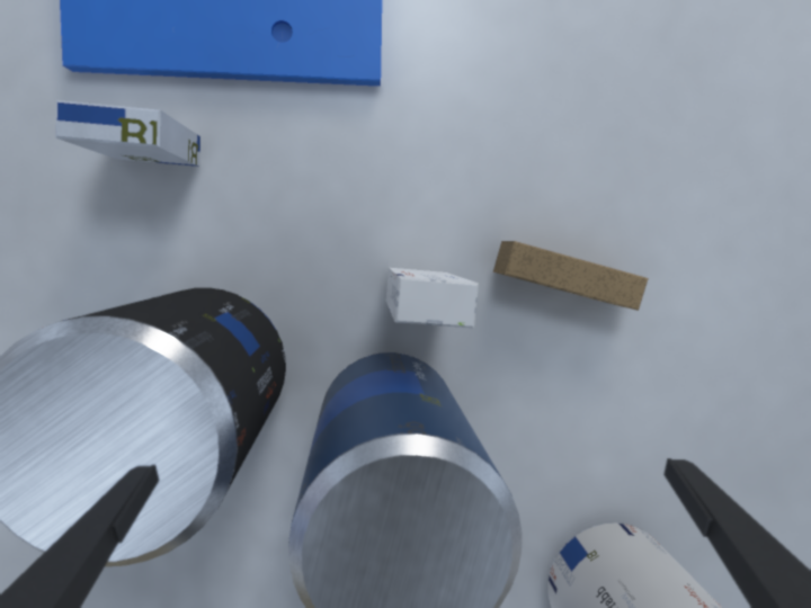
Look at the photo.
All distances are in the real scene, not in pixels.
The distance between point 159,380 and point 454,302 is 0.096 m.
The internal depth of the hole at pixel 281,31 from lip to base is 0.003 m.
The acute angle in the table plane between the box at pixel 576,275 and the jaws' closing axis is 16 deg.
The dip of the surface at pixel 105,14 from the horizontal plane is 0 deg.
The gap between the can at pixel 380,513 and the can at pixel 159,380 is 0.020 m.
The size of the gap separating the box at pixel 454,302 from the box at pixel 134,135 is 0.099 m.
